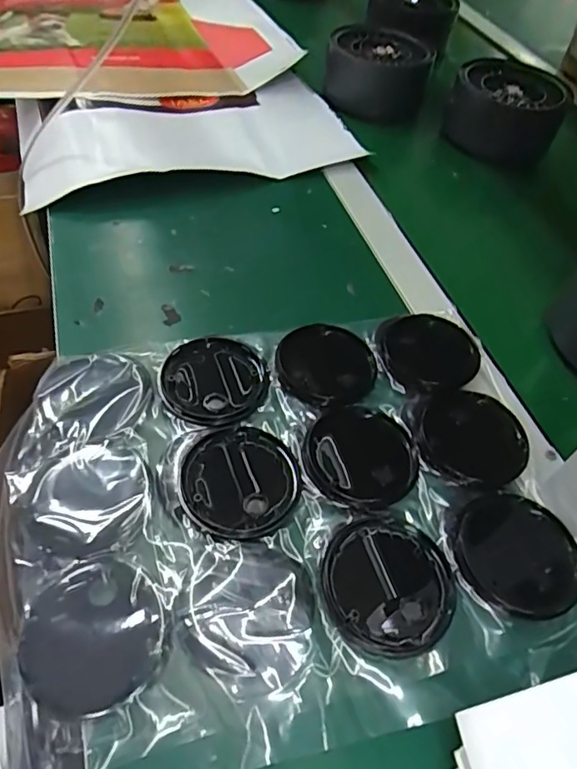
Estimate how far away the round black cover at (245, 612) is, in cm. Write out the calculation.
Opposite edges: (242, 544), (242, 700)
Actual size ~ 8.6 cm
Size in the image = 700 - 544 = 156 px
Focal length ~ 530 px
Distance = focal length * actual size / size in the image = 530 * 8.6 / 156 = 29.2 cm
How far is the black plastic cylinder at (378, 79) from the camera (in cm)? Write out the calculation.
Opposite edges: (325, 64), (434, 64)
Actual size ~ 14.9 cm
Size in the image = 434 - 325 = 109 px
Distance = focal length * actual size / size in the image = 530 * 14.9 / 109 = 72.4 cm
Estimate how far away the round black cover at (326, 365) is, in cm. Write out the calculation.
Opposite edges: (275, 366), (377, 366)
Actual size ~ 7.8 cm
Size in the image = 377 - 275 = 102 px
Distance = focal length * actual size / size in the image = 530 * 7.8 / 102 = 40.5 cm
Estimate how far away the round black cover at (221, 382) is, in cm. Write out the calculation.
Opposite edges: (159, 382), (269, 382)
Actual size ~ 8.1 cm
Size in the image = 269 - 159 = 110 px
Distance = focal length * actual size / size in the image = 530 * 8.1 / 110 = 39.0 cm
